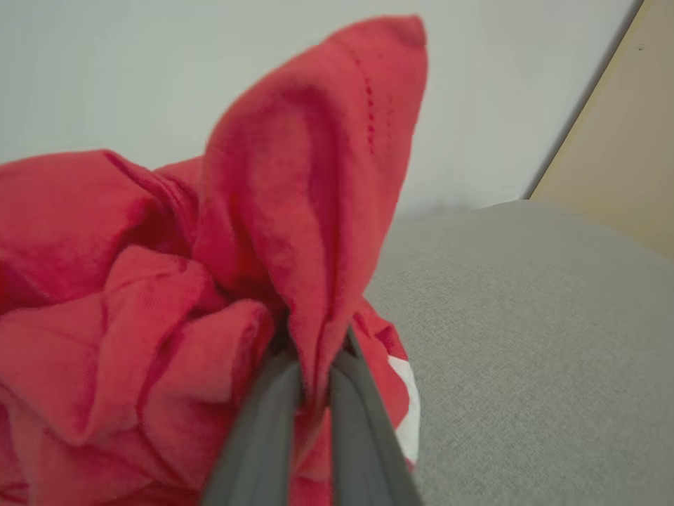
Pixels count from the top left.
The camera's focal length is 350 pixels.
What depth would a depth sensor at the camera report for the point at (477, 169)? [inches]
It's roughly 25.6 inches from the lens.
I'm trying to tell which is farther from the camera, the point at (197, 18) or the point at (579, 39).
I'd go with the point at (579, 39).
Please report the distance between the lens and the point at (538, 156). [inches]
29.6 inches from the camera.
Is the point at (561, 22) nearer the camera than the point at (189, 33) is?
no
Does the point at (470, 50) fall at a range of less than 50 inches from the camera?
yes
